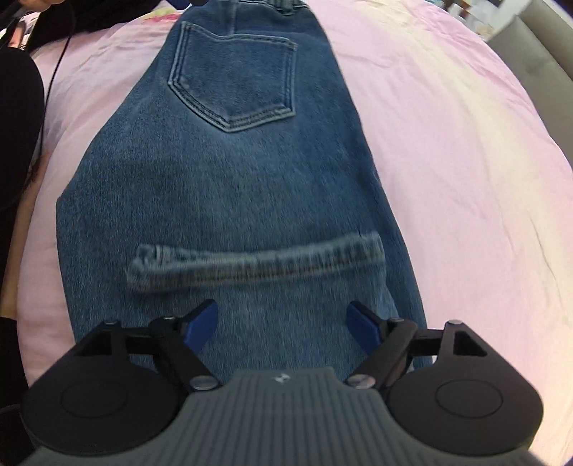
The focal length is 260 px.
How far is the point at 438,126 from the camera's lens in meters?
0.246

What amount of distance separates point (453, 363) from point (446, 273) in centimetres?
17.5

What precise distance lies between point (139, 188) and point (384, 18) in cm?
49.0

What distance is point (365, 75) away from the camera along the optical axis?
0.838 feet

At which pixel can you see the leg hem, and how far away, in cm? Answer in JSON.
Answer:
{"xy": [258, 264], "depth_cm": 14.4}

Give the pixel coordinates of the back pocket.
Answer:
[233, 79]

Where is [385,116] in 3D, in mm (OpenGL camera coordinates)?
(106, 125, -241)

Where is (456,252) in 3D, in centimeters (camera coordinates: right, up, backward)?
(15.8, -1.4, -20.6)

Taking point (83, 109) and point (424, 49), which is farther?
point (424, 49)

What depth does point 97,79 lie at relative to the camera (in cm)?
20.9

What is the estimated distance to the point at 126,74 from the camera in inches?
8.58

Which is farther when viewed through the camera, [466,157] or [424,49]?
[424,49]

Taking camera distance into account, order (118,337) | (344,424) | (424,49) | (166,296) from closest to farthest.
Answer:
(344,424), (118,337), (166,296), (424,49)

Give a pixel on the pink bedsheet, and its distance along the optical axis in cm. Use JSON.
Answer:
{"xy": [466, 179], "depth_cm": 23.0}

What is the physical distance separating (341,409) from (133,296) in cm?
12.9

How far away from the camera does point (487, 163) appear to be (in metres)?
0.241

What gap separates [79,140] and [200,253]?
0.188m

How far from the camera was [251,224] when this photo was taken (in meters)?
0.151

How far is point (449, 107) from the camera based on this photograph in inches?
10.25

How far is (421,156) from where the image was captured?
0.231 meters
